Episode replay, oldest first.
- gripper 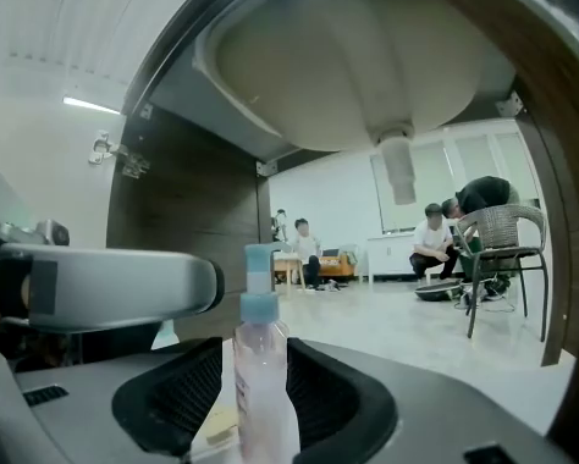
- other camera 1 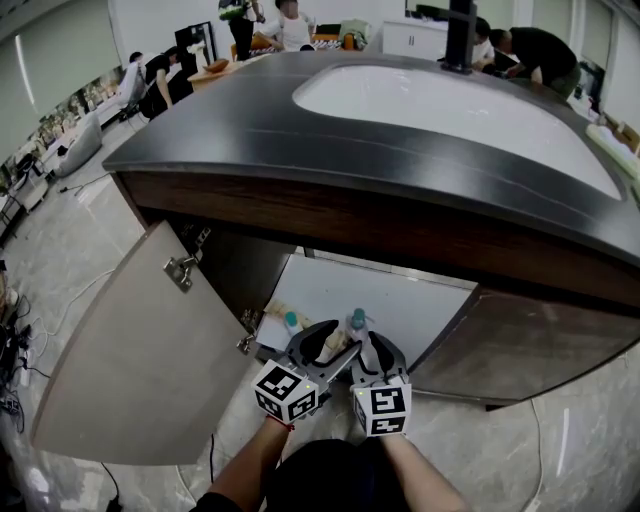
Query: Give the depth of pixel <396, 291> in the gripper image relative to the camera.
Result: 2.29 m
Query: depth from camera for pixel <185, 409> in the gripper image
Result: 0.05 m
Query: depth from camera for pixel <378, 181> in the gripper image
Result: 3.68 m
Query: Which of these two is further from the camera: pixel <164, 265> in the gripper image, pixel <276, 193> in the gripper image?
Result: pixel <276, 193> in the gripper image
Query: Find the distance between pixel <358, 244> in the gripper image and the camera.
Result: 3.70 m
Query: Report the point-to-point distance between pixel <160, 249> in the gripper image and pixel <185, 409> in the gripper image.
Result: 0.30 m
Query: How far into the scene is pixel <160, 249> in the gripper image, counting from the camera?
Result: 0.28 m
